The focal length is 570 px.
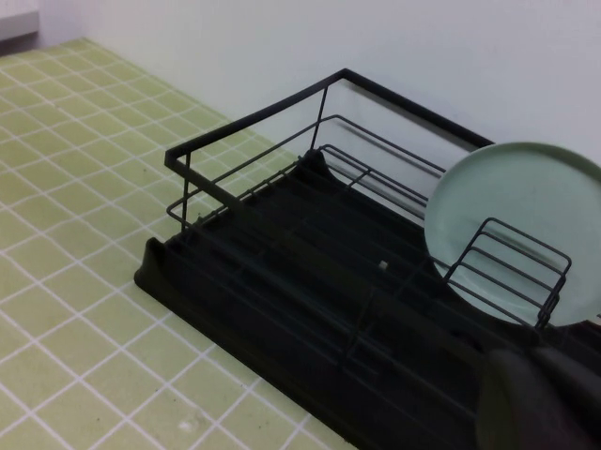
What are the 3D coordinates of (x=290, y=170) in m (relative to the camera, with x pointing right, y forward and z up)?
(-0.010, 0.686, 0.081)

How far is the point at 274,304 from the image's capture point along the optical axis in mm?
508

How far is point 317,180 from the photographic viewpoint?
0.677 metres

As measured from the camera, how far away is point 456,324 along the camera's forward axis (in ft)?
1.814

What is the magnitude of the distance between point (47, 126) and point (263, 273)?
0.298 metres

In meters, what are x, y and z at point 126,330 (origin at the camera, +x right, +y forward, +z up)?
(-0.135, 0.449, -0.073)

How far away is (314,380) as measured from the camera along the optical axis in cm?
45.5

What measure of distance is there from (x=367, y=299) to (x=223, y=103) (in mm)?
452

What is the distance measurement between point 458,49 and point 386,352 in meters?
0.302

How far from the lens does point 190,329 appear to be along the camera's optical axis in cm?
46.6

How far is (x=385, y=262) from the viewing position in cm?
59.7

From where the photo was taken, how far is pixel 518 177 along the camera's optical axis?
523mm

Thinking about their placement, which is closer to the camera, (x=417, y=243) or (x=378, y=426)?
(x=378, y=426)

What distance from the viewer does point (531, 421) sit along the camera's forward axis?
8.7 cm

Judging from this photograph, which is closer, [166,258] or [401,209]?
[166,258]

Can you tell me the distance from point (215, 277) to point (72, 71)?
373mm

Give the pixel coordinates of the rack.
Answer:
[283,254]

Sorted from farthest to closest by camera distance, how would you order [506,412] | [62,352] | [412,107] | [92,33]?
[92,33] > [412,107] > [62,352] > [506,412]
